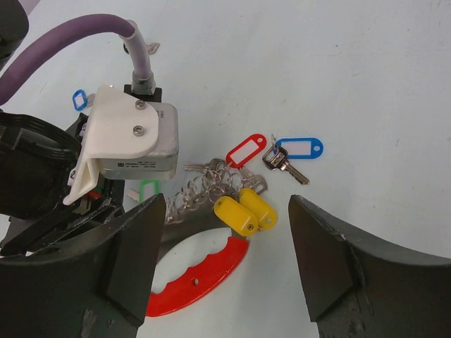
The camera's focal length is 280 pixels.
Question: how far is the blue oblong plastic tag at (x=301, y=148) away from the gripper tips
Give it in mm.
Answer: 150

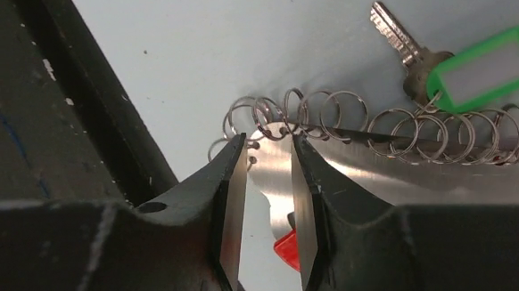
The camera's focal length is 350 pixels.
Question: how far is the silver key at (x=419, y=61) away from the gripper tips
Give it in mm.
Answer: 72

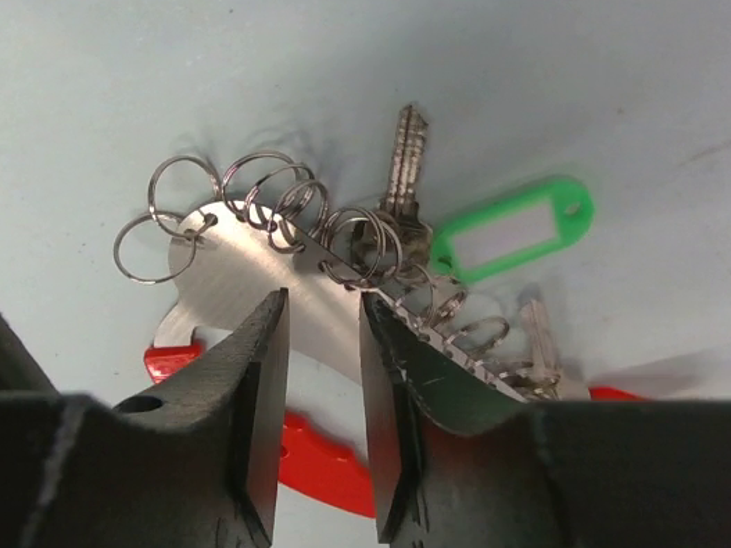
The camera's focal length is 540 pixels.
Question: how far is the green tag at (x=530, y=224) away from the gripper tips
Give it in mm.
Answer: 66

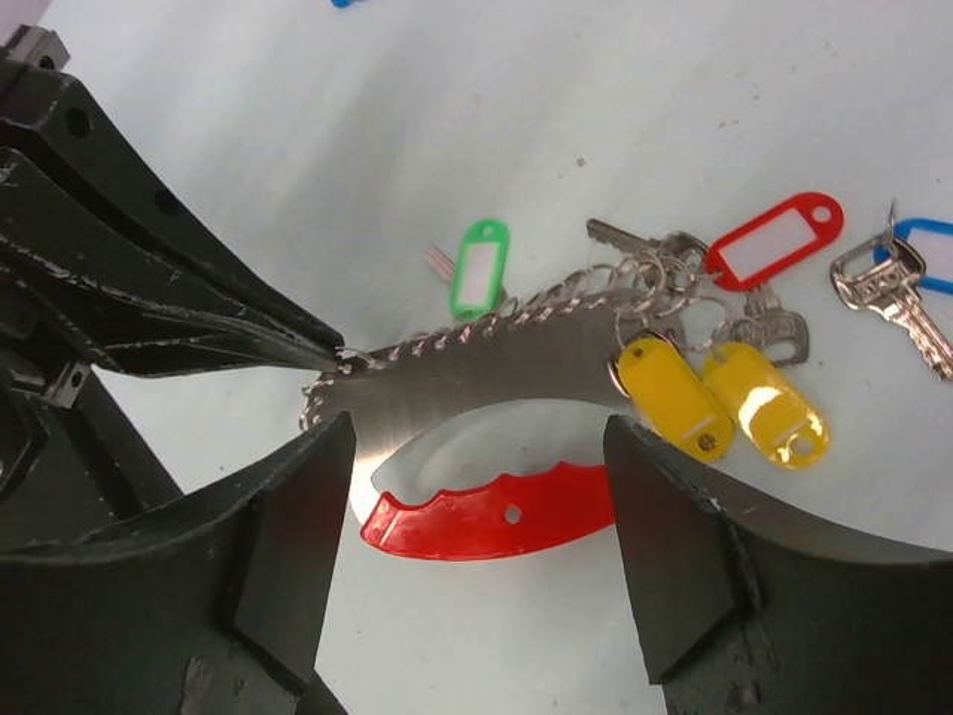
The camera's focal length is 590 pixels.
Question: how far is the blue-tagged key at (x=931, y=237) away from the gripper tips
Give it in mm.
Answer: 163

